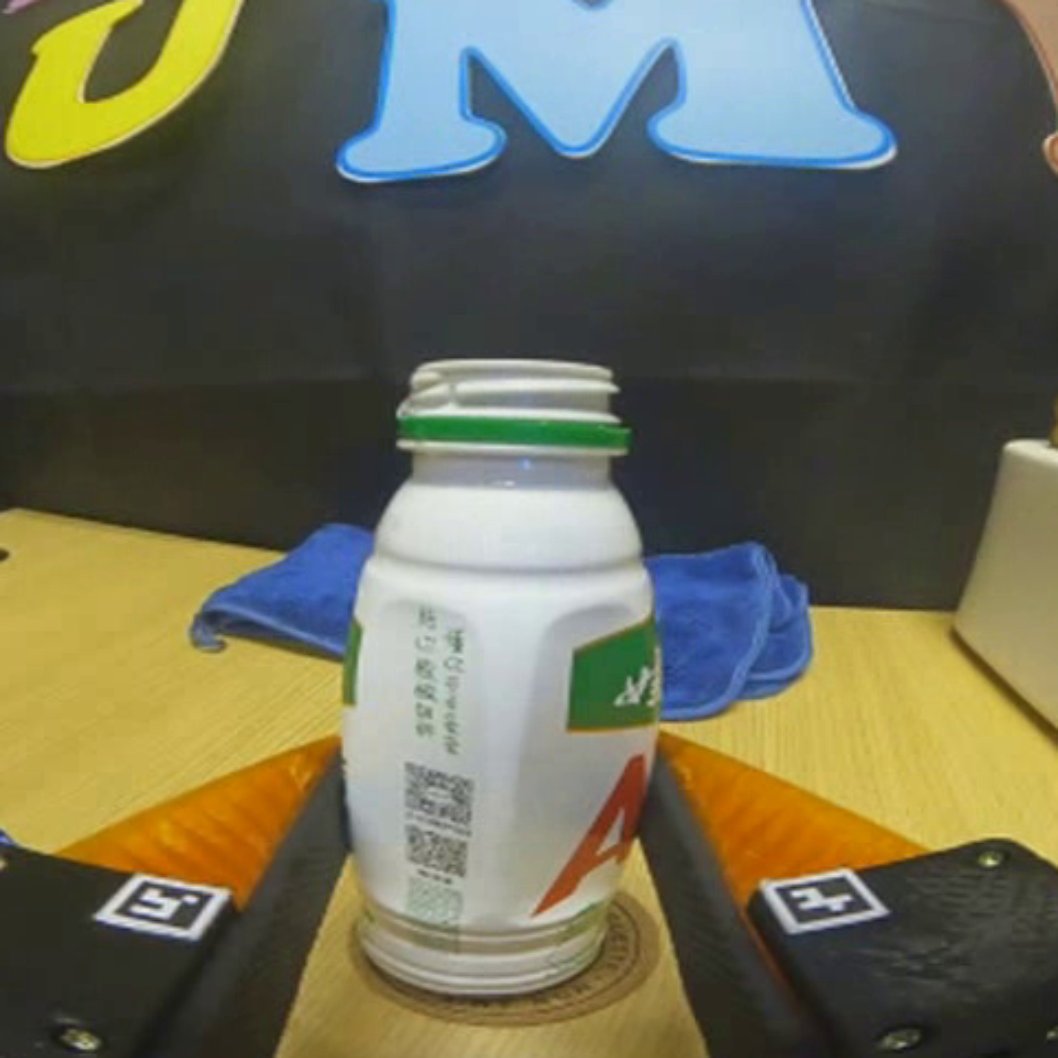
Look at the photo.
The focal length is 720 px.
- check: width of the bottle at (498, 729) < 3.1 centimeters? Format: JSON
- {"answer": false}
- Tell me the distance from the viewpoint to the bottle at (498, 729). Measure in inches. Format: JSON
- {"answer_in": 4.2}
